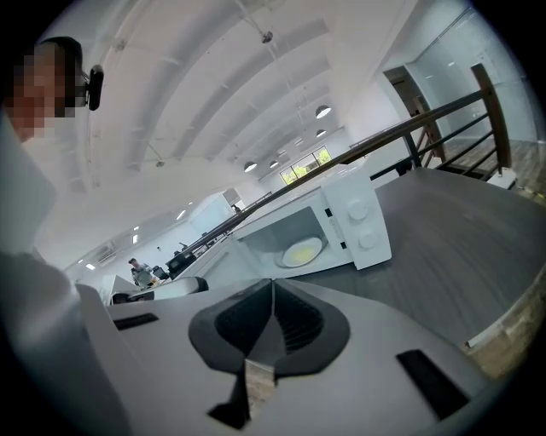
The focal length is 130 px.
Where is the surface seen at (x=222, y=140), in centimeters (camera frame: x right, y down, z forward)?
(-190.6, -295.8, 437.2)

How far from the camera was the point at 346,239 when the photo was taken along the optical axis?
0.29 metres

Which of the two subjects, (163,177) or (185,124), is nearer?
(185,124)

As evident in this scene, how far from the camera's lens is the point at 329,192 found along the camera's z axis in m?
0.26

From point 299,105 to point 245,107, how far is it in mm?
2316

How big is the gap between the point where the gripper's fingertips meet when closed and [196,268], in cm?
30.1

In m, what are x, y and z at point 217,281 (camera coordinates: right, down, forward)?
(-0.166, 0.194, 0.353)

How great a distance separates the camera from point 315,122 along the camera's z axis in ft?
18.37

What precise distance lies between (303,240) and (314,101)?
20.840 feet

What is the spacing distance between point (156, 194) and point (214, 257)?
14.258 feet

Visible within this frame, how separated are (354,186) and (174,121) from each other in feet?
13.43

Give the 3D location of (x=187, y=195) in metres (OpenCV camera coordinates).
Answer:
(-2.919, -0.769, 3.977)

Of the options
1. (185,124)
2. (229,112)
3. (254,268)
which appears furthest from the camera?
(229,112)

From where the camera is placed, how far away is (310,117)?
5290 millimetres

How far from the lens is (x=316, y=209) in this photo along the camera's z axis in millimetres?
314

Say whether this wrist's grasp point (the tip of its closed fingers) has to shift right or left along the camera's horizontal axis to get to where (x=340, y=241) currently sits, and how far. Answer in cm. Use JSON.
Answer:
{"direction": "right", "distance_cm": 19.4}

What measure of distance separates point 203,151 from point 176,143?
129.0 centimetres

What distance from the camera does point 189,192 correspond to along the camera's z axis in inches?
160.79

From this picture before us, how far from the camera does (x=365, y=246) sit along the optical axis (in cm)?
25.7

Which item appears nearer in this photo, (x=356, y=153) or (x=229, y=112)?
(x=356, y=153)

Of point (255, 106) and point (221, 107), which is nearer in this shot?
point (221, 107)

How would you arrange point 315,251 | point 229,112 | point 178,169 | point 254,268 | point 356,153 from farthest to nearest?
point 178,169 → point 229,112 → point 356,153 → point 254,268 → point 315,251

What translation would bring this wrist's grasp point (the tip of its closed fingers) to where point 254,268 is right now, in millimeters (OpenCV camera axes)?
(-61, 148, 380)

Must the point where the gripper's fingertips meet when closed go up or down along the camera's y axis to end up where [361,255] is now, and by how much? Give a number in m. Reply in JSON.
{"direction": "down", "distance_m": 0.045}

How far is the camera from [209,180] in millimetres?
4891

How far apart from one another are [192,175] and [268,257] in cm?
504.5

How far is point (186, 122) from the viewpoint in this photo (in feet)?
8.69
